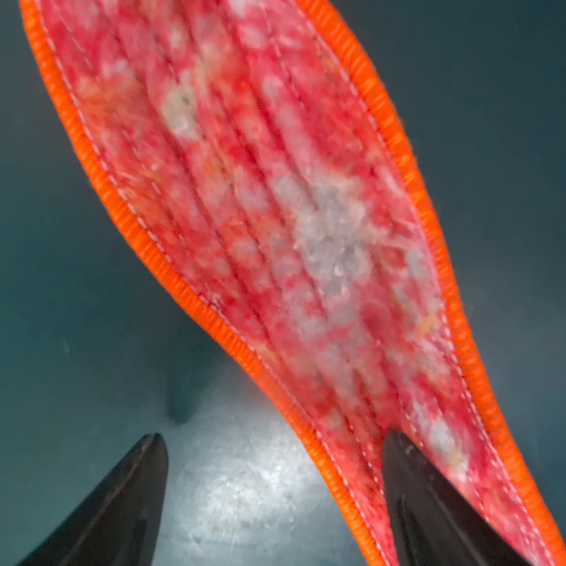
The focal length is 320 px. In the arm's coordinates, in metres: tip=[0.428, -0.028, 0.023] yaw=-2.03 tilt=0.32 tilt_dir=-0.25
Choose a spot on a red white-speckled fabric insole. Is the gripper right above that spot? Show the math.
Red white-speckled fabric insole: at (233, 132)
Where the gripper would land: (278, 434)
Offset right in the picture: about -0.013 m
Offset up in the picture: about 0.087 m
Picture right, in the arm's axes = (cos(yaw), sin(yaw)) = (cos(-2.03), sin(-2.03)) = (-0.443, -0.896)
Picture up, in the arm's axes = (-sin(yaw), cos(yaw)) = (0.896, -0.443)
Move = offset right * picture right + offset up * picture up = -0.013 * (-0.443, -0.896) + 0.087 * (0.896, -0.443) = (0.084, -0.027) m
Target = tip + move = (0.428, -0.028) + (0.084, -0.027) = (0.512, -0.055) m
Length of the move = sqrt(0.084^2 + (-0.027)^2) = 0.088 m
Lined up (within 0.02 m)? 0.088 >= 0.02, so no
